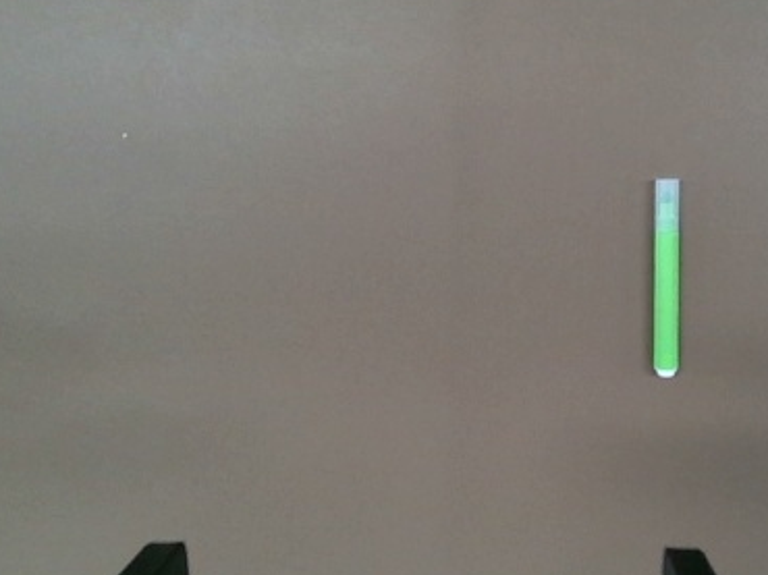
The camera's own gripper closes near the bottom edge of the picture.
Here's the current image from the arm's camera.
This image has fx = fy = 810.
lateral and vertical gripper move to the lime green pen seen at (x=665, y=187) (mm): 131 to the right, 74 up
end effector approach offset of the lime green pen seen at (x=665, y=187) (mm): 376
